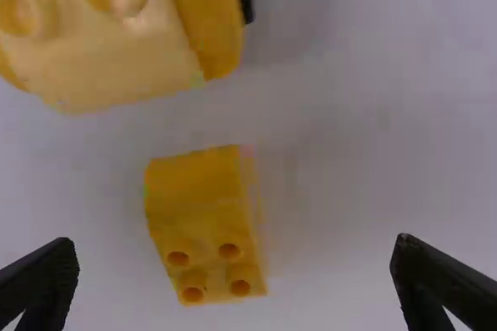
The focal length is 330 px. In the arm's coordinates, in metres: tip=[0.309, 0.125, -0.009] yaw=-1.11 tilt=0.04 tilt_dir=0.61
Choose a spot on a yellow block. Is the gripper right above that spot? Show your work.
Yellow block: pixel (201, 193)
Where the gripper would land: (233, 241)
Gap right in the image ≈ -0.009 m
Gap up in the image ≈ 0.015 m
Image right, in the arm's axes = (cos(yaw), sin(yaw)) = (cos(-1.11), sin(-1.11)) = (0.445, -0.896)
Image up, in the arm's axes = (-sin(yaw), cos(yaw)) = (0.896, 0.445)
Move = gap right × image right + gap up × image up = -0.009 × (0.445, -0.896) + 0.015 × (0.896, 0.445) = (0.009, 0.015) m
Target = tip + move = (0.309, 0.125) + (0.009, 0.015) = (0.318, 0.140) m
Distance to move = √(0.009² + 0.015²) = 0.017 m
Lined up (within 0.02 m)? 0.017 < 0.02, so yes
